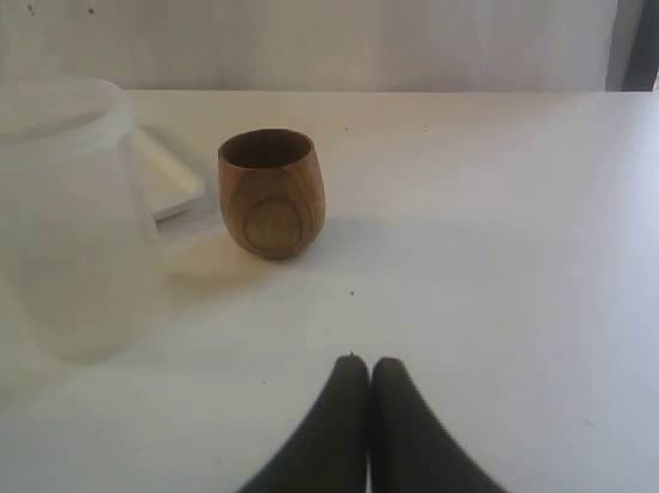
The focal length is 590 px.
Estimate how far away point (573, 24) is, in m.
0.715
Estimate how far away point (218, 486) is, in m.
0.301
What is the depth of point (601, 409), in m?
0.332
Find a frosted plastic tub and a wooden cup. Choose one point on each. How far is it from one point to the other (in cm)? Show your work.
Frosted plastic tub: at (68, 225), depth ≈ 31.8 cm
Wooden cup: at (272, 185), depth ≈ 41.6 cm
Offset across the image ≈ 10.0 cm
Depth offset = 41.6 - 31.8 = 9.8 cm
Total distance = √(offset across the image² + depth offset²) = √(10.0² + 9.8²) = 14.0 cm
